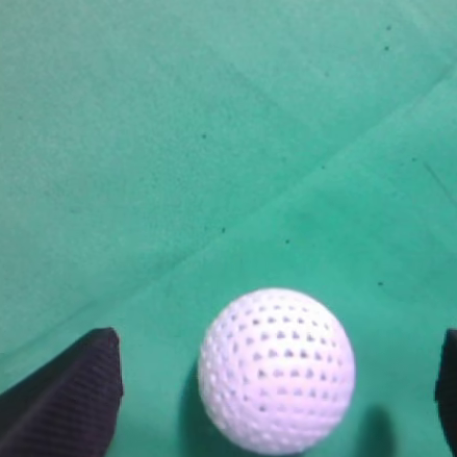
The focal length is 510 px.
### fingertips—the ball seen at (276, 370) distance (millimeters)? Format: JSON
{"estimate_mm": 7}

